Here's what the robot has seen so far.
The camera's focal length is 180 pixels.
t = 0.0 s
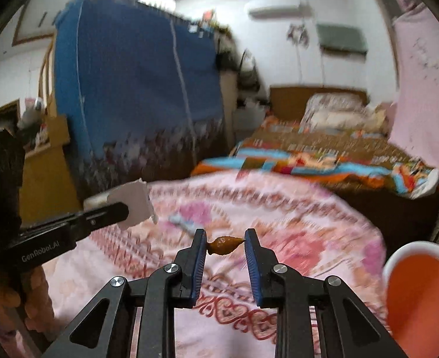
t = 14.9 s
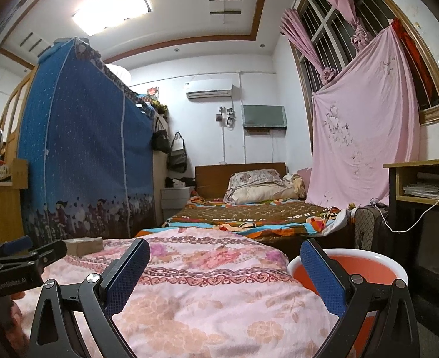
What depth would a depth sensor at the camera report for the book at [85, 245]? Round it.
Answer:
33 cm or so.
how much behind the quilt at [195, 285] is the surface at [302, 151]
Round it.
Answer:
Approximately 192 cm.
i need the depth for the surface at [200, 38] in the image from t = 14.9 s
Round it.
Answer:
Its depth is about 243 cm.
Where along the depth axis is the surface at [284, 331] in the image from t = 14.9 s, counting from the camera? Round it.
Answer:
12 cm or so.
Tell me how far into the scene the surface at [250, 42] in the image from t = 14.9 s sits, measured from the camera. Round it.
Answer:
I'd say 250 cm.
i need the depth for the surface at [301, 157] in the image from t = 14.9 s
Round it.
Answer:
Its depth is about 221 cm.
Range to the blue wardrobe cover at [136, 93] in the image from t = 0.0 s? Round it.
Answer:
Around 84 cm.
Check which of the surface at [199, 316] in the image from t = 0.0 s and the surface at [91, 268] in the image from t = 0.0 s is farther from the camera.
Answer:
I'd go with the surface at [91, 268] in the image from t = 0.0 s.
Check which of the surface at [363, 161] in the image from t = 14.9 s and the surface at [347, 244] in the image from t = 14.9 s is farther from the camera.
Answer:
Looks like the surface at [363, 161] in the image from t = 14.9 s.
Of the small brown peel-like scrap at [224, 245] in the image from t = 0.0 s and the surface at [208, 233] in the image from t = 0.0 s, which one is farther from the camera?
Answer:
The surface at [208, 233] in the image from t = 0.0 s is the more distant one.
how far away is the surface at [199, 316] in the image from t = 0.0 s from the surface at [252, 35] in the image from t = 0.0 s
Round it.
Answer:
Approximately 288 cm.
